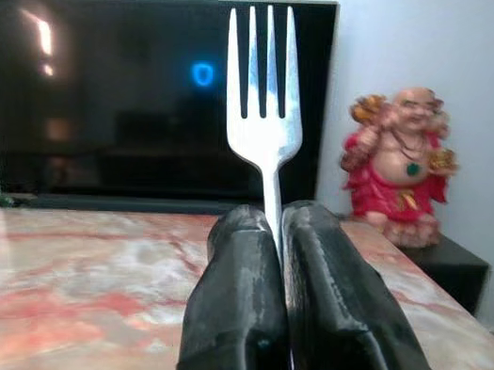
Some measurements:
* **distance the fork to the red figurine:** 109.7 cm
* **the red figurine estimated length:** 44.3 cm
